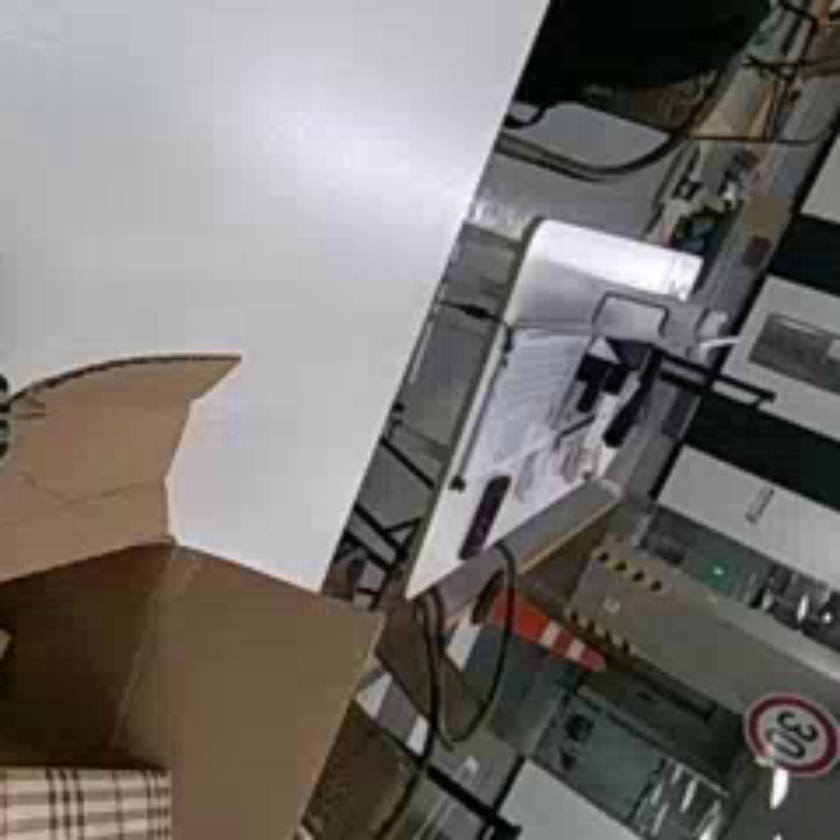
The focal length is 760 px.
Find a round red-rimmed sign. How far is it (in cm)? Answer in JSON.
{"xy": [792, 729], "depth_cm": 406.2}
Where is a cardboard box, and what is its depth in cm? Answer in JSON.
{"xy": [183, 666], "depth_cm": 26.2}
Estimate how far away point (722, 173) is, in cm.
437.8
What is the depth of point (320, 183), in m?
0.39
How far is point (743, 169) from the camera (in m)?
4.42
